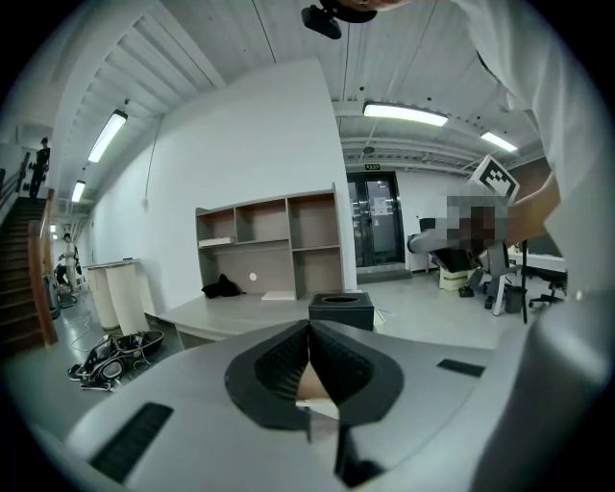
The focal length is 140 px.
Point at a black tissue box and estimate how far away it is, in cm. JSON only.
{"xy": [341, 309], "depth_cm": 42.7}
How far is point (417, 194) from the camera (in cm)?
302.7
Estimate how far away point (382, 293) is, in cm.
228.5
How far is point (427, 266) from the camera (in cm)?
292.6
